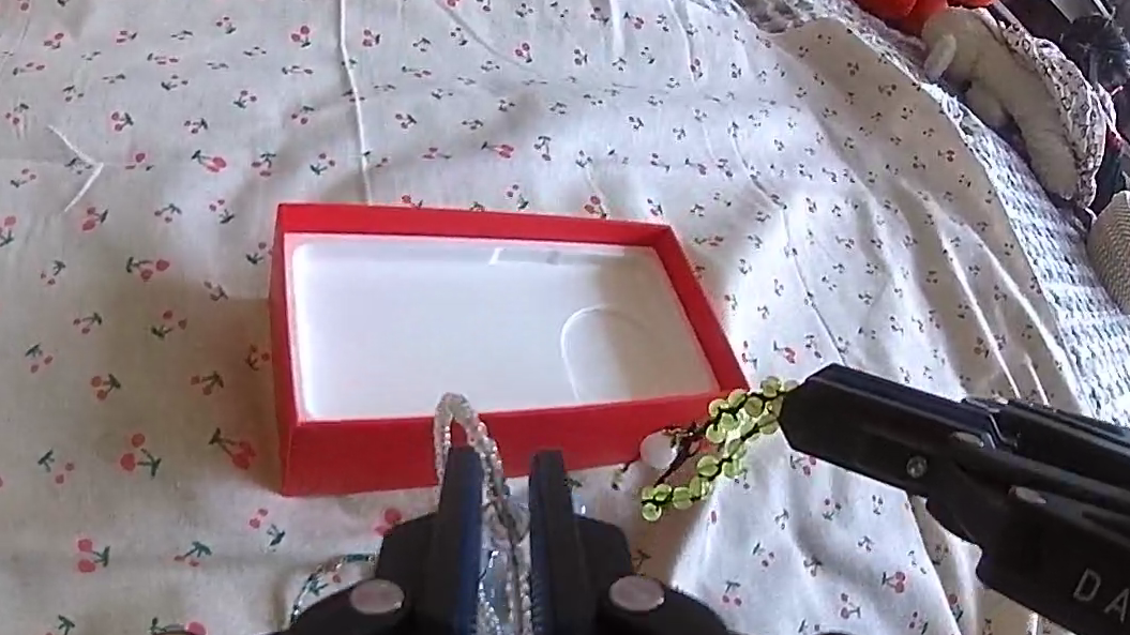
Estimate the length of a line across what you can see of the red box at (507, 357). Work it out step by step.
Real size ~ 10.7 cm
Endpoints: (503, 212), (511, 475)
Size in pixels = sqrt((511 - 503)**2 + (475 - 212)**2) = 263 px
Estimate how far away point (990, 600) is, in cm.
29.6
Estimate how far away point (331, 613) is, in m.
0.07
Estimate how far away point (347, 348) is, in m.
0.23
